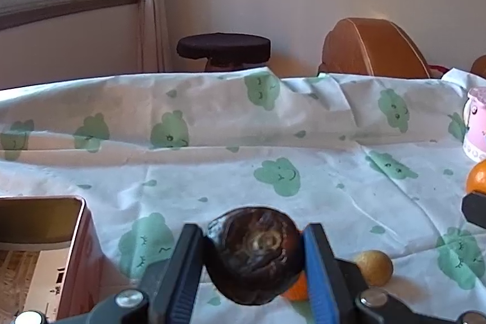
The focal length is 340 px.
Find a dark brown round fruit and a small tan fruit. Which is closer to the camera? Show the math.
Dark brown round fruit: at (254, 260), depth ≈ 11.1 cm
Small tan fruit: at (375, 266), depth ≈ 20.2 cm
Compare the depths: 11.1 < 20.2
Closer to the camera: dark brown round fruit
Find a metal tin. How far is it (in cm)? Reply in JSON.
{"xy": [9, 212], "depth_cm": 20.0}
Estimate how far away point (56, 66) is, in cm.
145.6
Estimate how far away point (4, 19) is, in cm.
106.2
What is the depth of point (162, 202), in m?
0.280
